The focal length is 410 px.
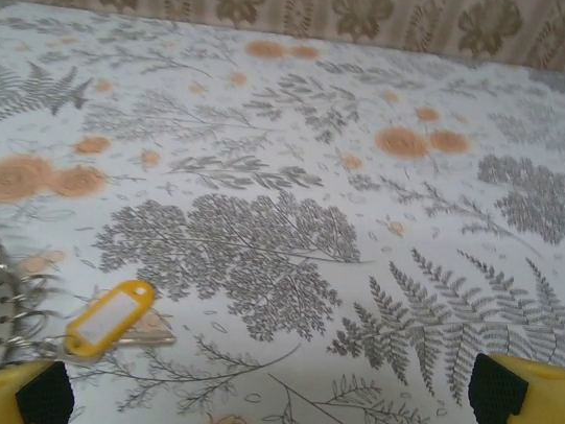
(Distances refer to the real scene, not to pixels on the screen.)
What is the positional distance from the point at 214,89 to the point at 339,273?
0.211 m

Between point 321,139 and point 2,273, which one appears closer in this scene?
point 2,273

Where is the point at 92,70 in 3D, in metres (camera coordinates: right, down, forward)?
(-0.171, -0.128, 0.362)

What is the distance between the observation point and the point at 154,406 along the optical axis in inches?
6.89

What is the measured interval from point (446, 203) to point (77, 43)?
36.9 cm

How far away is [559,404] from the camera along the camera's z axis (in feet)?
0.223

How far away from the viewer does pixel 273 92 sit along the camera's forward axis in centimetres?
36.5

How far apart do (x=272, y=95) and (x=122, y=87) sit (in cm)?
12.9

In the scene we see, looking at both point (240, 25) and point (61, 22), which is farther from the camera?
point (240, 25)

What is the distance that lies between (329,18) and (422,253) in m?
0.333

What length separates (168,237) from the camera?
0.791ft

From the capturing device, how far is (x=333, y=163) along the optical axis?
304 millimetres

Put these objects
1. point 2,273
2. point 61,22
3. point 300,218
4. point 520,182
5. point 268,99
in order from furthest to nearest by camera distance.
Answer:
point 61,22, point 268,99, point 520,182, point 300,218, point 2,273

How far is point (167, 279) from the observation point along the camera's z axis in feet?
0.724

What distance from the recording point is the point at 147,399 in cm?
17.7

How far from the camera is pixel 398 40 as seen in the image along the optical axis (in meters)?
0.484

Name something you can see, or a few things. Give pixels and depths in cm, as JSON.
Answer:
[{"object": "brass-gold key", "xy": [157, 339], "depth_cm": 19.6}]

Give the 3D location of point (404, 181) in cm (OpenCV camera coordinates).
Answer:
(8.8, -2.2, 29.9)
